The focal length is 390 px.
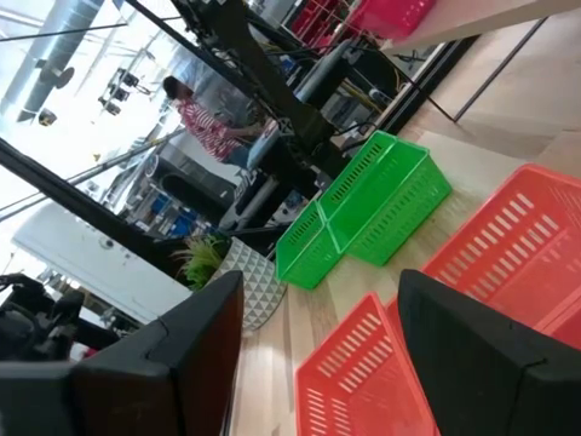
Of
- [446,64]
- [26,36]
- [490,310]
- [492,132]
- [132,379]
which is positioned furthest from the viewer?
[26,36]

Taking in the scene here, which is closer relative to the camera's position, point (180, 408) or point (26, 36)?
point (180, 408)

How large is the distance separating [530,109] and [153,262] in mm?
680

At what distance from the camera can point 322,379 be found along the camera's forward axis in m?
0.38

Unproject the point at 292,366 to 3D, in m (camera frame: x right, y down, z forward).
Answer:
(0.002, 0.201, 0.530)

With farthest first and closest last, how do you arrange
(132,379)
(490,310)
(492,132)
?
(492,132), (490,310), (132,379)

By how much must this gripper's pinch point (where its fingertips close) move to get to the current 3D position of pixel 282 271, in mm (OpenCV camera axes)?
(-23, 69, 539)

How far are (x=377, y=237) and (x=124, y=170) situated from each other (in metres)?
3.65

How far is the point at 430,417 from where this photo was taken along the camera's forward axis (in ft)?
0.71

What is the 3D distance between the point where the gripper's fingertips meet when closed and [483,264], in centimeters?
24.7

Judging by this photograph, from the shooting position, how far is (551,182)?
0.27 meters

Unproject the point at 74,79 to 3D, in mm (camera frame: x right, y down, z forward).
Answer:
(-1934, -1240, 3488)

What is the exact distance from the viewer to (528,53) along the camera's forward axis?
0.53m

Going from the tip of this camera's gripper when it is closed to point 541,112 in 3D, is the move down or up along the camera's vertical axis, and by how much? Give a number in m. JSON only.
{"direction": "up", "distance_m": 0.133}

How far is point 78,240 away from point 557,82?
3876mm

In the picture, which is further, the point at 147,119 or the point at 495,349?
the point at 147,119

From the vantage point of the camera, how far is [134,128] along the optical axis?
3.73 meters

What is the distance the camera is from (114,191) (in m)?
3.68

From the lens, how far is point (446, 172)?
51.7 cm

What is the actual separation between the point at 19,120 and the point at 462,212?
13.203 feet

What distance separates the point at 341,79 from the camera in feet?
4.21

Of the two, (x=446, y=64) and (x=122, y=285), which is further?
(x=122, y=285)

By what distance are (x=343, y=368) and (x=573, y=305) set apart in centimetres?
22.7

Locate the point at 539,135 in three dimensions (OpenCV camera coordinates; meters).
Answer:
(0.253, -0.084, 0.400)

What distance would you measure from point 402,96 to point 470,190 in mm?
418

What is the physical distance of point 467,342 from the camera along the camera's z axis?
0.242 ft

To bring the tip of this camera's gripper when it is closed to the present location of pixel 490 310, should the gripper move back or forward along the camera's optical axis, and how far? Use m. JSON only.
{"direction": "back", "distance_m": 0.029}
